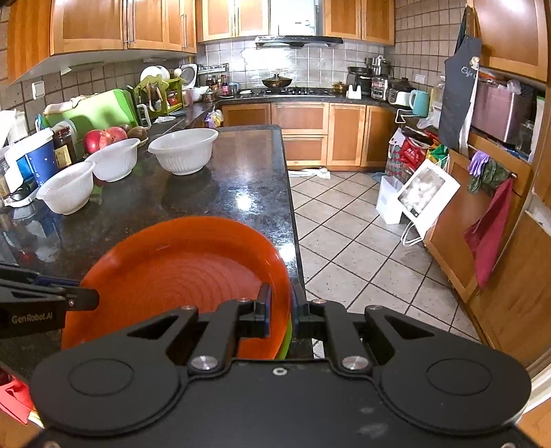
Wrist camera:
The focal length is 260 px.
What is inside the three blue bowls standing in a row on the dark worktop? The bowls are white, not blue.
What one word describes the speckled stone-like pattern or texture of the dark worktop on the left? Speckled
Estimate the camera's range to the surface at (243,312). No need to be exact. 0.1 m
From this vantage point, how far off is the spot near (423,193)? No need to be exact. 1.3 m
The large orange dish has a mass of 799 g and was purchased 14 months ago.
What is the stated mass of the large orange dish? 799 g
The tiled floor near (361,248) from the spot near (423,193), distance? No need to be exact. 0.6 m
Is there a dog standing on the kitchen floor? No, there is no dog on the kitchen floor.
